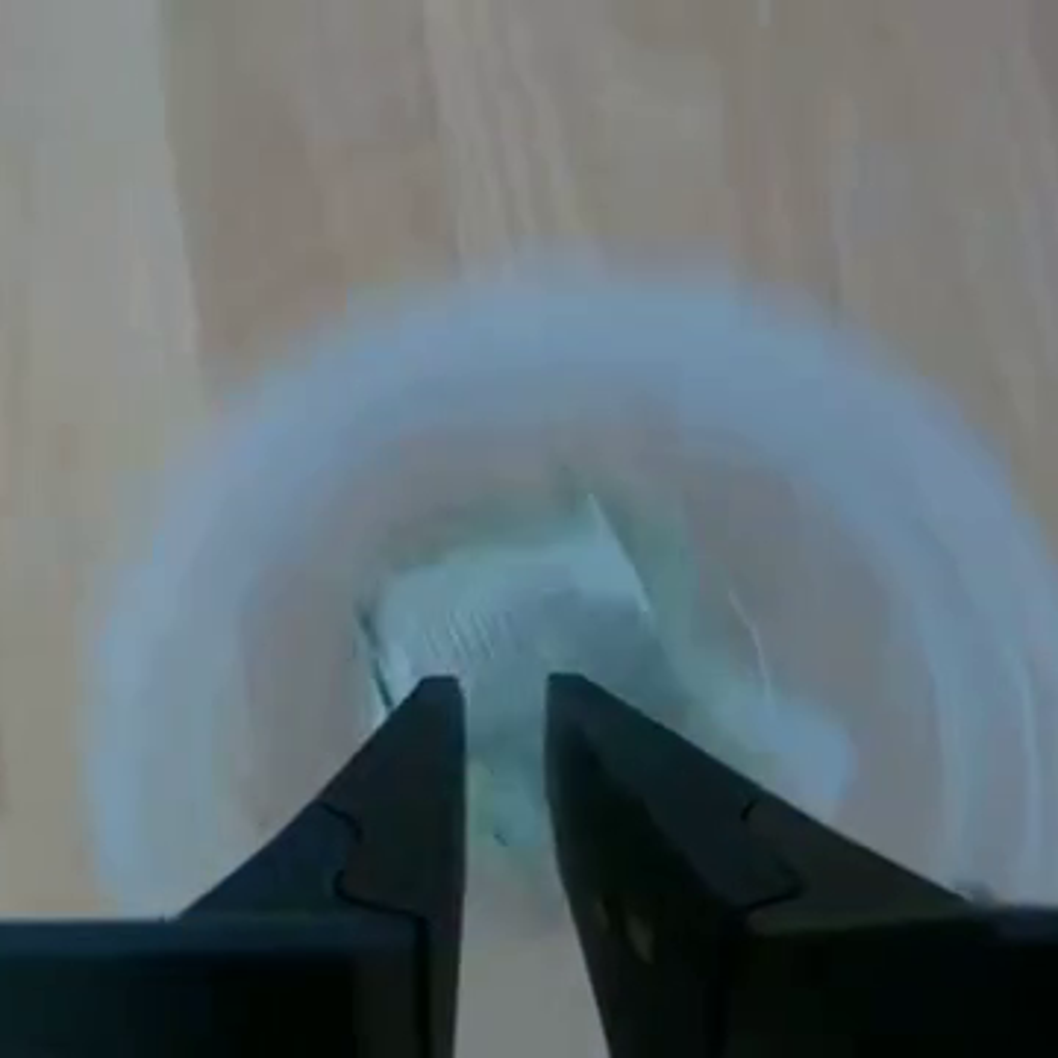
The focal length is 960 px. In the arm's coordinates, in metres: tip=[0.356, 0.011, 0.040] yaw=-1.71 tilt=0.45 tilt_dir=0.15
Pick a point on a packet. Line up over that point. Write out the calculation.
Packet: pixel (506, 612)
Spot straight below the gripper: (508, 682)
Gap right in the image ≈ 0.000 m
Gap up in the image ≈ 0.011 m
Image right, in the arm's axes = (cos(yaw), sin(yaw)) = (cos(-1.71), sin(-1.71)) = (-0.139, -0.990)
Image up, in the arm's axes = (-sin(yaw), cos(yaw)) = (0.990, -0.139)
Move = gap right × image right + gap up × image up = 0.000 × (-0.139, -0.990) + 0.011 × (0.990, -0.139) = (0.011, -0.002) m
Goal = tip + move = (0.356, 0.011) + (0.011, -0.002) = (0.367, 0.009) m
Distance to move = √(0.011² + (-0.002)²) = 0.011 m
Already lined up (within 0.02 m)? 0.011 < 0.02, so yes
